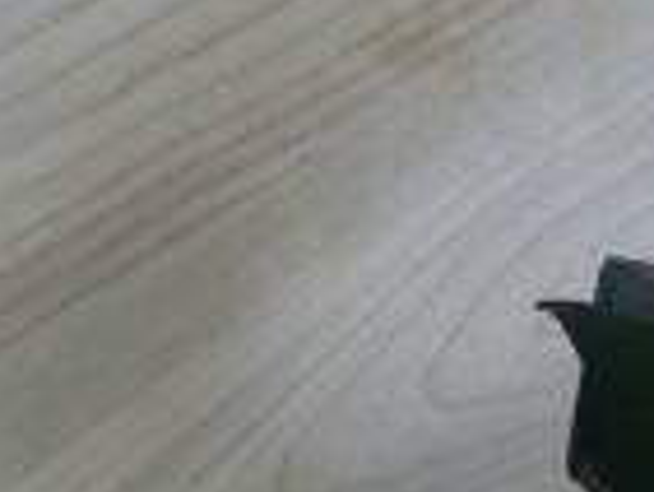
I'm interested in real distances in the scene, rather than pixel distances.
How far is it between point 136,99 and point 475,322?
6.7 centimetres

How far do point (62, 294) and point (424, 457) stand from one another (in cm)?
6.7

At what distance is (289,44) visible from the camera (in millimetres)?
164

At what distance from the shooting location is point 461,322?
0.174m

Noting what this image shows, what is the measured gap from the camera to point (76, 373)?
15.9cm

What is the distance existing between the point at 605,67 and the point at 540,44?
0.038 feet

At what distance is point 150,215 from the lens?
16.1 cm

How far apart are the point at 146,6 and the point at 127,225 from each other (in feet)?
0.111

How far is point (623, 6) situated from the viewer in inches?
6.94

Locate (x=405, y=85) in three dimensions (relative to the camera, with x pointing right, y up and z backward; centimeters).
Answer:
(1.2, 2.5, -16.9)

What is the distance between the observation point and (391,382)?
0.172m

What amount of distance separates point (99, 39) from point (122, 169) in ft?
0.066

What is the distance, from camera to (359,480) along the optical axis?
0.564 feet

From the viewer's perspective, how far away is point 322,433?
170 mm

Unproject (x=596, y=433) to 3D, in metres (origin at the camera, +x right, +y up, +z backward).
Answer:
(0.029, -0.021, -0.114)

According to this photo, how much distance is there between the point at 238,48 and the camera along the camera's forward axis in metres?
0.162

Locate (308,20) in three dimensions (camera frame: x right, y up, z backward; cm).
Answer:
(-0.4, 3.5, -16.4)
